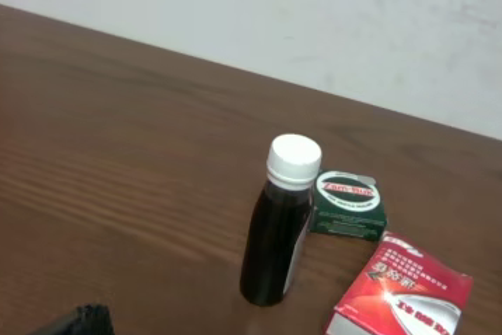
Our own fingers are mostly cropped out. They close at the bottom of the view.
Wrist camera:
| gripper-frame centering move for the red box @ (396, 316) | Right by 46 mm, then down by 130 mm |
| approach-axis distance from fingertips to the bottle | 152 mm |
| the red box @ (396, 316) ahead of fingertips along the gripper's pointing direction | 135 mm |
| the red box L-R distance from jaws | Right by 46 mm |
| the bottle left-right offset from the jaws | Left by 25 mm |
